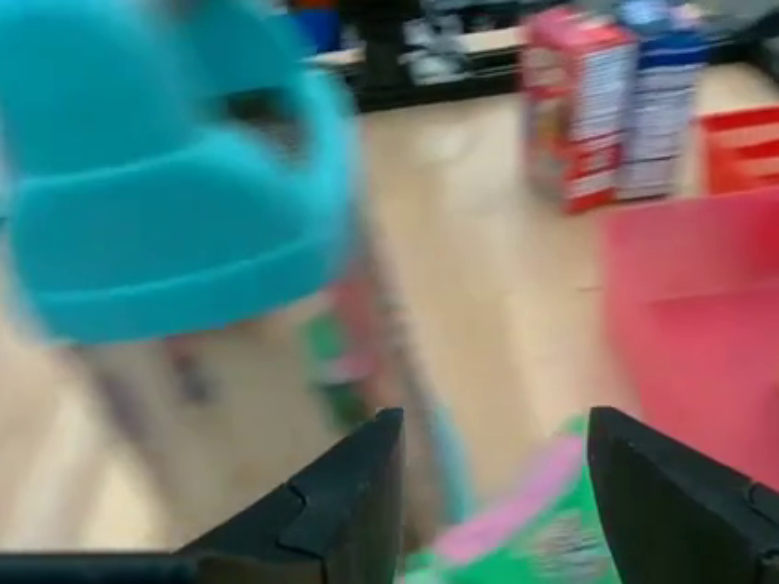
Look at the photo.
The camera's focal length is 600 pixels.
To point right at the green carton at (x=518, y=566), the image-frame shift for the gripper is down.
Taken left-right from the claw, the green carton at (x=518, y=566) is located 0.9 cm to the right.
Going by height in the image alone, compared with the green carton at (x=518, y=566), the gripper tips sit higher.
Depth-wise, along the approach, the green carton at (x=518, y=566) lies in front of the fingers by 1.8 cm.
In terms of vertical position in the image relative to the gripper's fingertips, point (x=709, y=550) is further down.
